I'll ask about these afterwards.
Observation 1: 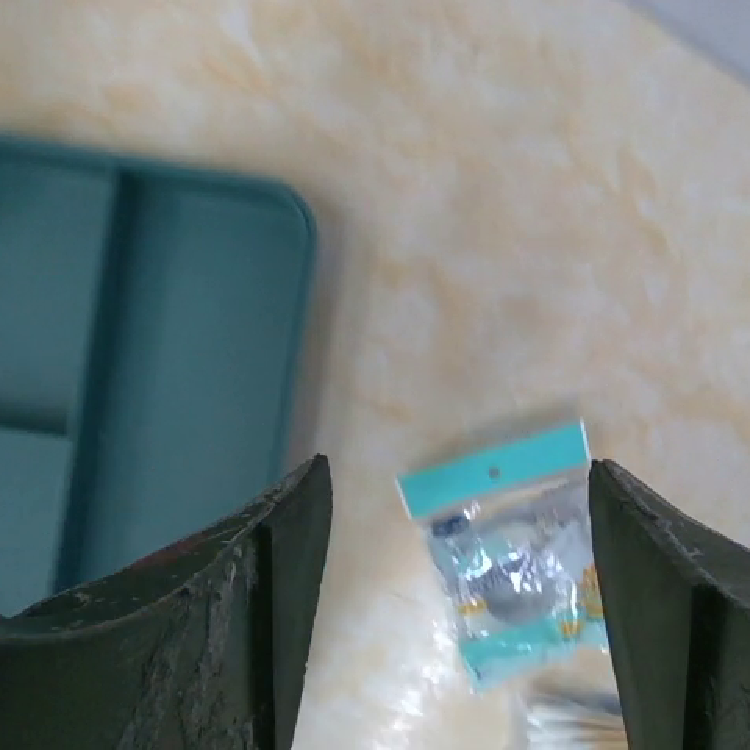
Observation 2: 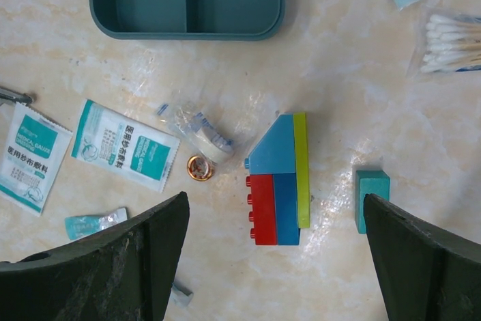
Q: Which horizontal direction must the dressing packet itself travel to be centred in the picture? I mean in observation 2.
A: right
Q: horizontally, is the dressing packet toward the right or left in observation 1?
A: right
